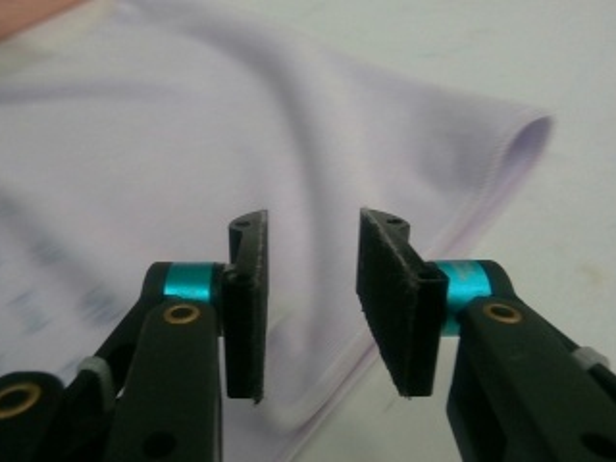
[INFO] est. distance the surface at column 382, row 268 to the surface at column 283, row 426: 8.7 cm
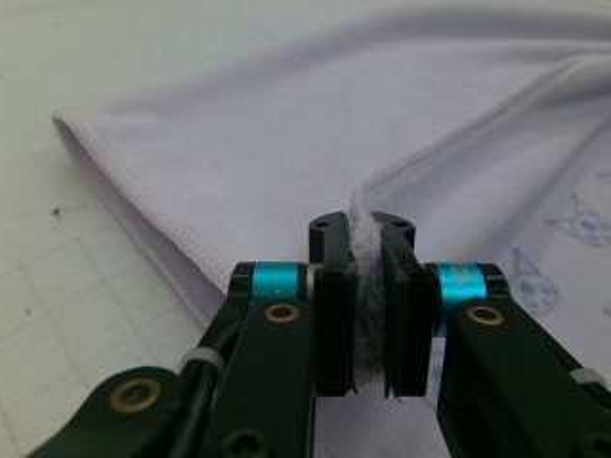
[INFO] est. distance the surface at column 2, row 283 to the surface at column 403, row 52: 23.8 cm
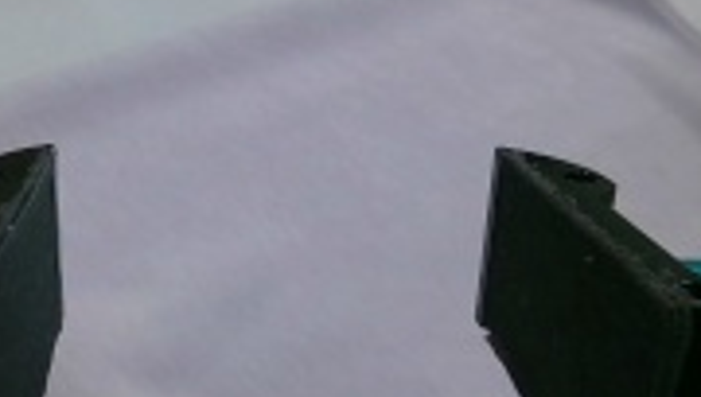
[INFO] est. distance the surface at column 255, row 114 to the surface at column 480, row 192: 7.3 cm
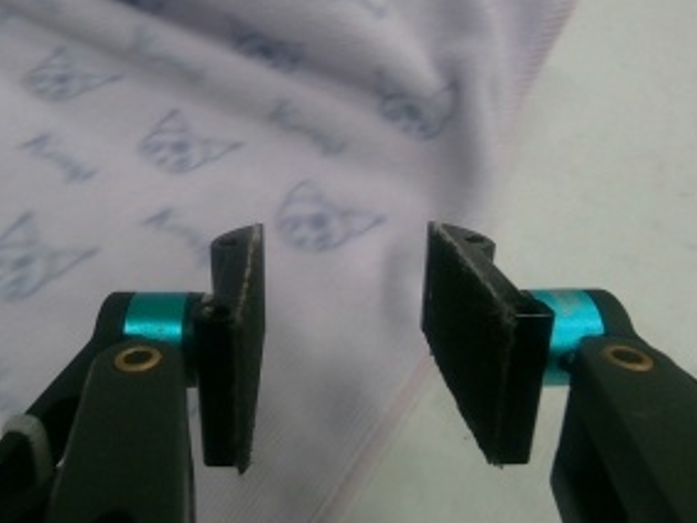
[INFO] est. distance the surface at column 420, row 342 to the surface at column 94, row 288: 8.9 cm
